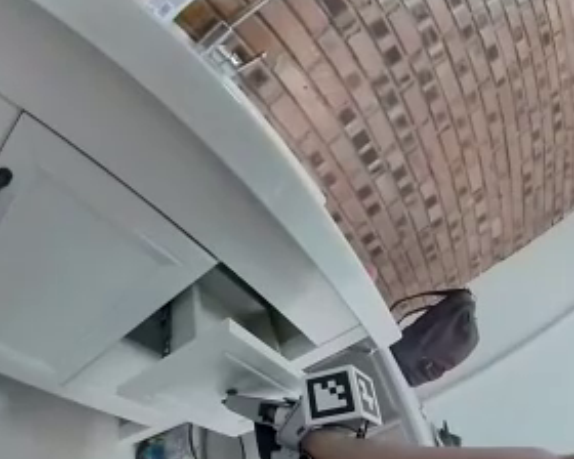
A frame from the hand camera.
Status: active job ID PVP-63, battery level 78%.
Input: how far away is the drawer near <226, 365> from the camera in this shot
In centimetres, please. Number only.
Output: 36.3
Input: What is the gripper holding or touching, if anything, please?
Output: The front of an open drawer
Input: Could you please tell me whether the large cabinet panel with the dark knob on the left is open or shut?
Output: Shut
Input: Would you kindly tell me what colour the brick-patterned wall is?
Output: The brick-patterned wall is reddish-brown with darker patches.
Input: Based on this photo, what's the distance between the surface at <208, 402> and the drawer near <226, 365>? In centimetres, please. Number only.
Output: 11.2
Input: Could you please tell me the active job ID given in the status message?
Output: The active job ID is PVP-63.
